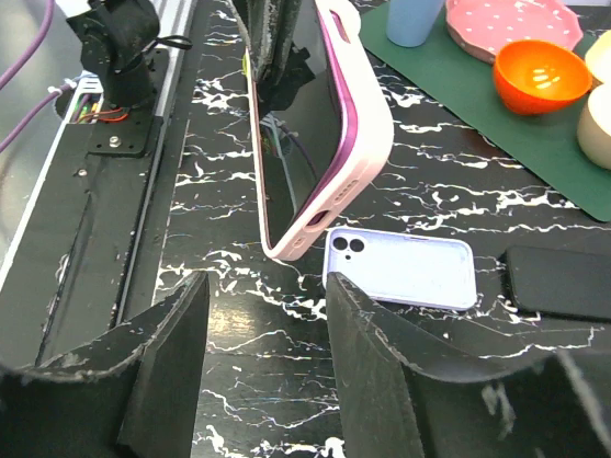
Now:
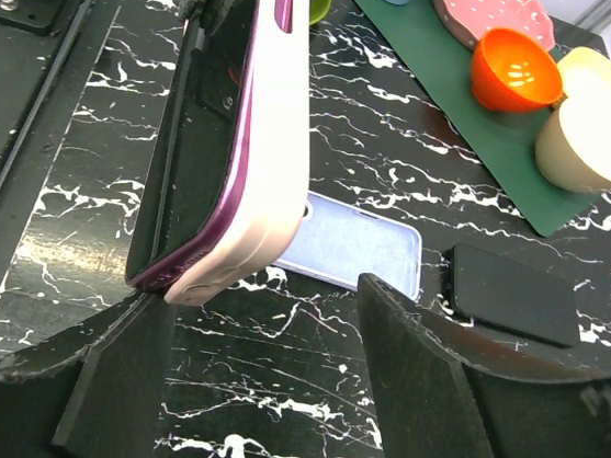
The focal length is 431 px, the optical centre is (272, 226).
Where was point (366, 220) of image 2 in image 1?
[417, 243]
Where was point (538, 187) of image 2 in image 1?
[590, 176]
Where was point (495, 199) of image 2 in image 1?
[544, 197]
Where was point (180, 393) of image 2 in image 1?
[284, 409]
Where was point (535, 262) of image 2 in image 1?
[600, 248]
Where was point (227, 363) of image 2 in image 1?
[317, 380]
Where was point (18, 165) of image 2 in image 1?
[140, 256]
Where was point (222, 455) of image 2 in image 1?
[325, 455]
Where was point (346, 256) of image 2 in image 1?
[402, 277]
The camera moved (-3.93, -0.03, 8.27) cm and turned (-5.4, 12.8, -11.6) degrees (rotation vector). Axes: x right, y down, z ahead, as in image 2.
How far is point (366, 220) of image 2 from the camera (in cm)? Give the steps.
In image 1: (417, 243)
Lens distortion: small
Without the rotation = (417, 243) rotated by (5.4, -12.8, 11.6) degrees = (314, 221)
Parallax in x = 314 - 366 = -52 px
Pixels from centre = 314 - 272 = 42 px
Depth = (focal length * move right - pixels from centre * move ahead) / parallax = (431 * (-3.93) - 42 * 8.27) / (-52) = (-1693.83 - 347.34) / (-52) = -2041.17 / (-52) = 39.3 cm
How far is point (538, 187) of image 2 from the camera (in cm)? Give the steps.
In image 1: (590, 176)
Lens distortion: small
Without the rotation = (590, 176) rotated by (5.4, -12.8, 11.6) degrees = (470, 192)
Parallax in x = 470 - 538 = -68 px
Pixels from centre = 470 - 272 = 198 px
Depth = (focal length * move right - pixels from centre * move ahead) / parallax = (431 * (-3.93) - 198 * 8.27) / (-68) = (-1693.83 - 1637.46) / (-68) = -3331.29 / (-68) = 49.0 cm
